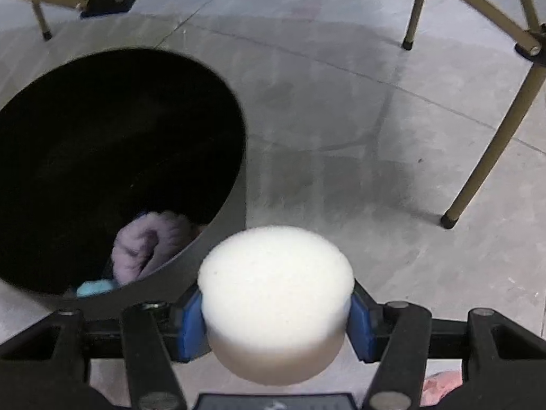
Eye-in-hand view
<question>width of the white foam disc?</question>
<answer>roughly 0.046 m</answer>
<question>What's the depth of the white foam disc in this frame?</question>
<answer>roughly 0.112 m</answer>
